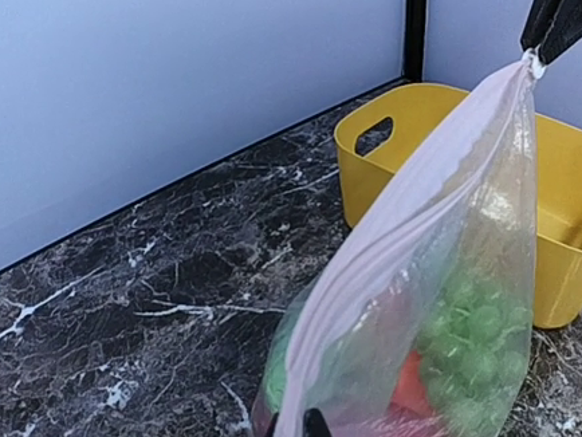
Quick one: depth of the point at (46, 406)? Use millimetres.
353 mm
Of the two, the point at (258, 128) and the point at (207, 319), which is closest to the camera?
the point at (207, 319)
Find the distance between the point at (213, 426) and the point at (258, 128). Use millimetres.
476 mm
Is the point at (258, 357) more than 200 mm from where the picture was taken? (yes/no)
yes
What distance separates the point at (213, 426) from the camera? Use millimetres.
344 mm
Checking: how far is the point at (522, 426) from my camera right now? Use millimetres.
316 mm
